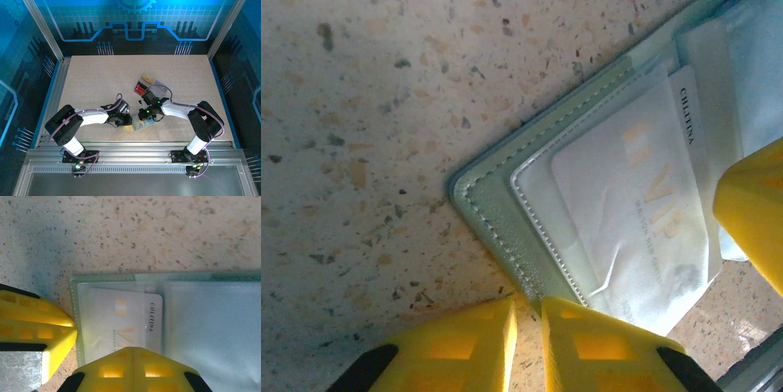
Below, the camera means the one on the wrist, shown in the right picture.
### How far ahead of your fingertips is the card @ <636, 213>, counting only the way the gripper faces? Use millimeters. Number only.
18

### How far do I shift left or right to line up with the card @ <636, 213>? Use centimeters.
3.4 to the right

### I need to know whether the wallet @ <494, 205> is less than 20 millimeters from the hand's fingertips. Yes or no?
no

